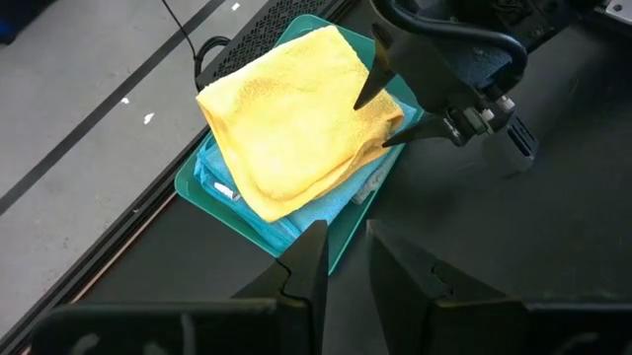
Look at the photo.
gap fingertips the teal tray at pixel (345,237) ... 0.244 meters
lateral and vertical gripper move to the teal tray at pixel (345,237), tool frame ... right by 0.018 meters, down by 0.122 meters
